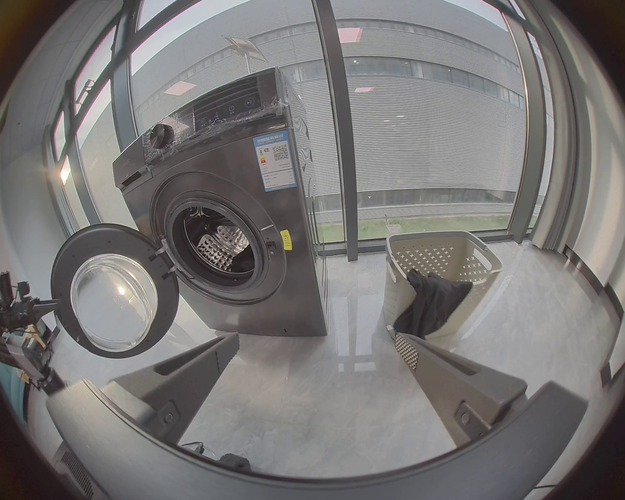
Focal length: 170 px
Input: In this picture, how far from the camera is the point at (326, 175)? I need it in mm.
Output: 906 millimeters
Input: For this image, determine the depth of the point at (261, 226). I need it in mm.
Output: 396 millimeters
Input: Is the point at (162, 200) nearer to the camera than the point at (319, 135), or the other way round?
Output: the point at (162, 200)
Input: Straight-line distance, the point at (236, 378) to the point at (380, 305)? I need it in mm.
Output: 712 millimeters
